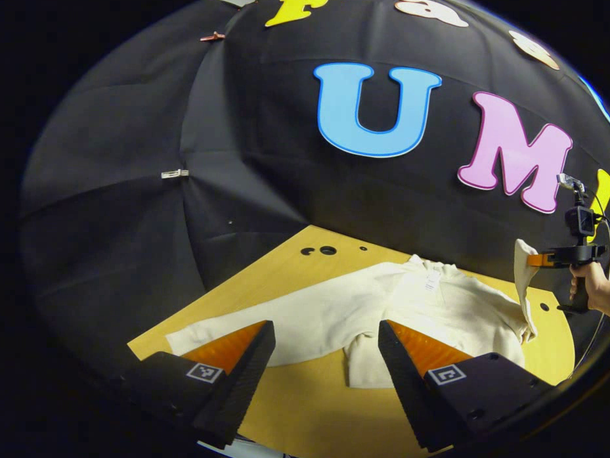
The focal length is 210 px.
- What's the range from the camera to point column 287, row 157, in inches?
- It's 25.3 inches away.
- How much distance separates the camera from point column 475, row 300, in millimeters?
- About 405 millimeters from the camera.
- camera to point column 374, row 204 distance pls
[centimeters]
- Close to 60.1 centimeters.
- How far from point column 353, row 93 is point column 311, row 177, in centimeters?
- 32.0 centimeters or so.
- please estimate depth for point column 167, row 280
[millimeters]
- Maybe 657 millimeters.
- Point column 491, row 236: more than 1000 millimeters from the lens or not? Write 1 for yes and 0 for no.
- 0
